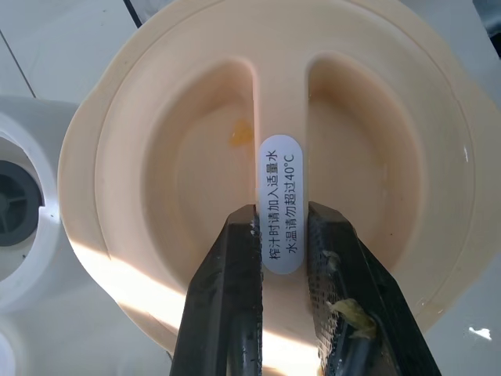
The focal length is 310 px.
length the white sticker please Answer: About 40 mm.
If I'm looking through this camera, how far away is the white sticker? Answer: About 87 mm.
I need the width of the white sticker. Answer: About 12 mm.
